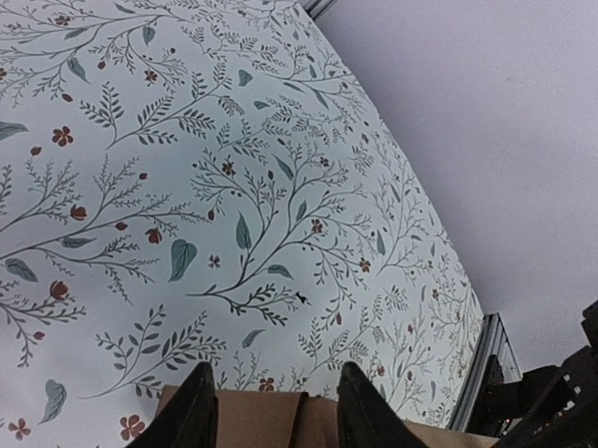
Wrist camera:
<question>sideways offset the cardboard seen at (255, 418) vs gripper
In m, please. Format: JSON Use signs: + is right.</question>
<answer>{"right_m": -0.008}</answer>
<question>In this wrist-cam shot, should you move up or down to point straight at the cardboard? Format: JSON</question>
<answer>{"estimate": "down"}</answer>
